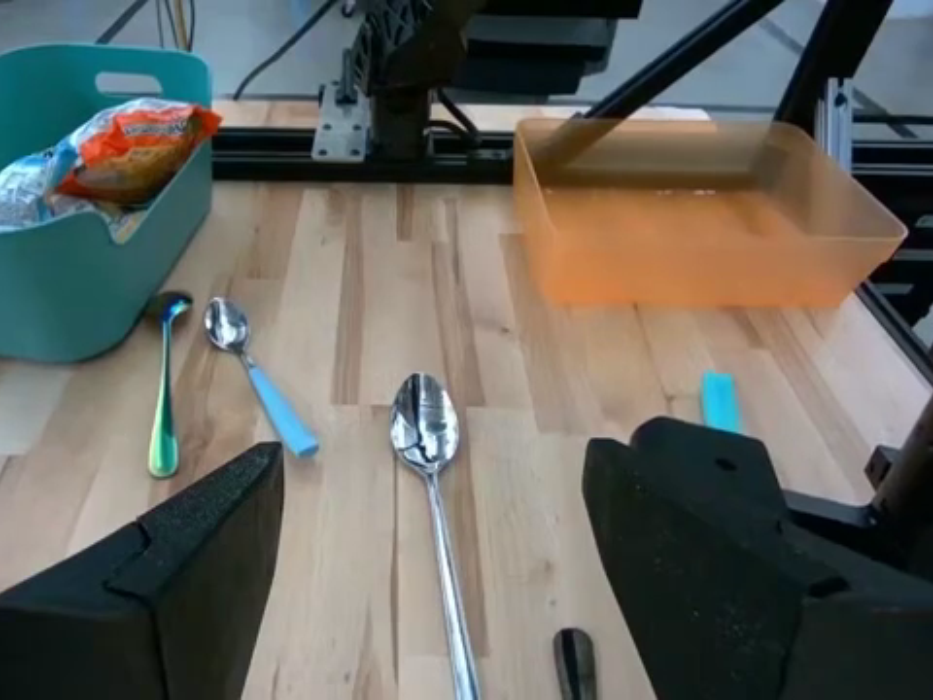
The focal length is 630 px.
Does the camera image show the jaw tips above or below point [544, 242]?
The jaw tips appear below point [544, 242] in the camera image.

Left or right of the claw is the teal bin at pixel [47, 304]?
From what I can see, left.

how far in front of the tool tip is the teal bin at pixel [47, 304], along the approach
Roughly 0.27m ahead of the tips.

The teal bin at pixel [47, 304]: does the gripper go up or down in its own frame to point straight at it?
Move the gripper down.

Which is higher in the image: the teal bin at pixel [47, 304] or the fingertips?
In the image, the teal bin at pixel [47, 304] appears higher than the fingertips.

